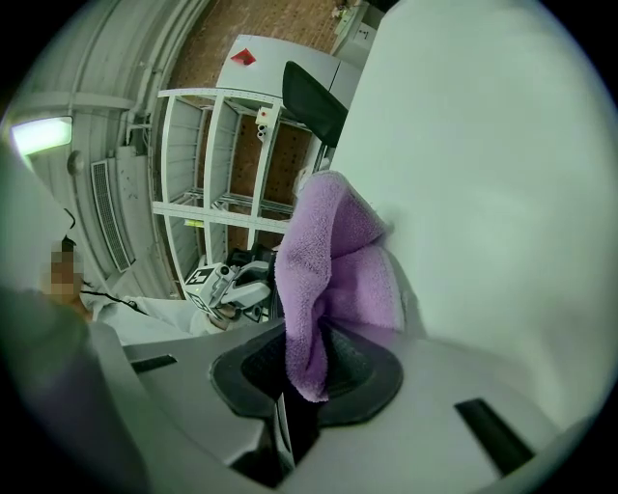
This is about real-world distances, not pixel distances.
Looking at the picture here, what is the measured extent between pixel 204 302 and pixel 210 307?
0.51 inches

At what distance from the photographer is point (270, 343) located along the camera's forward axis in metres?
0.072

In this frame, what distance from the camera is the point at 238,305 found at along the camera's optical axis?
219mm

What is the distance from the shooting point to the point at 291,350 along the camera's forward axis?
0.257ft

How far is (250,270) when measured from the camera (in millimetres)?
255

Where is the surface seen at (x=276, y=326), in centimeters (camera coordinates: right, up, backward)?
(-2.3, -5.3, -8.8)

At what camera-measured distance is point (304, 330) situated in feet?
0.269

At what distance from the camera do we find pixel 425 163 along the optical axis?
0.111 metres

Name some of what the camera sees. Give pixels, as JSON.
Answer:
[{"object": "table", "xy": [501, 192]}, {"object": "cloth", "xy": [332, 260]}]

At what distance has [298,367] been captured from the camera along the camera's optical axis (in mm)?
76

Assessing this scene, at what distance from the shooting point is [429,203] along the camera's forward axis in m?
0.107

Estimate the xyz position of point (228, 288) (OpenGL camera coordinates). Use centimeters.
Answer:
(-14.2, -7.4, -22.5)
